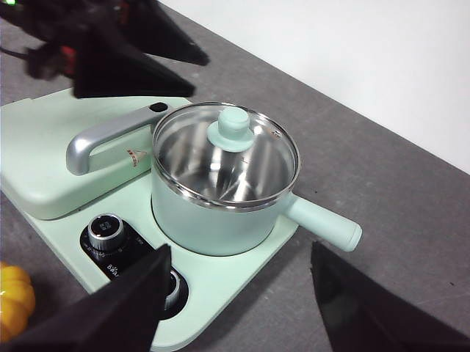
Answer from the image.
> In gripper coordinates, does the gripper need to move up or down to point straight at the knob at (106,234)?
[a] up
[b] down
[b] down
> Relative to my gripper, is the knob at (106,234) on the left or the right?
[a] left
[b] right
[a] left
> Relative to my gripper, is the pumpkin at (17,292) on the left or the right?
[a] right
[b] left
[b] left
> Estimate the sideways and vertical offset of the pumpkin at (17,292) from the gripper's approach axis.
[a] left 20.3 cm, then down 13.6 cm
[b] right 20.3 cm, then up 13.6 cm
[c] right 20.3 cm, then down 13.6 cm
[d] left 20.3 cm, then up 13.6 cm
[a] left 20.3 cm, then down 13.6 cm
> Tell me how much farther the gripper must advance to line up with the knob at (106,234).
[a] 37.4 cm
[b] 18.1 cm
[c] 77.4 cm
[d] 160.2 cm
[b] 18.1 cm
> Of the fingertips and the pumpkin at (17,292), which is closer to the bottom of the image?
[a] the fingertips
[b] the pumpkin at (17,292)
[b] the pumpkin at (17,292)
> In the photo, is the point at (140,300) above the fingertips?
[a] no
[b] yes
[a] no
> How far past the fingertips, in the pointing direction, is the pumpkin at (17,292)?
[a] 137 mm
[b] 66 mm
[a] 137 mm
